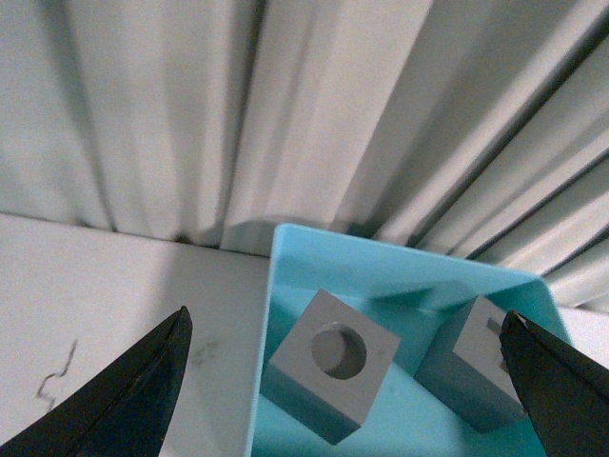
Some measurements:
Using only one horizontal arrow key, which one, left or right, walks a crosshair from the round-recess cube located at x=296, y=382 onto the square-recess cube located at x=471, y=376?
right
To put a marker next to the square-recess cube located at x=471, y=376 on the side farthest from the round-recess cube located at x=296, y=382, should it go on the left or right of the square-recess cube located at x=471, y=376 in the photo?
right
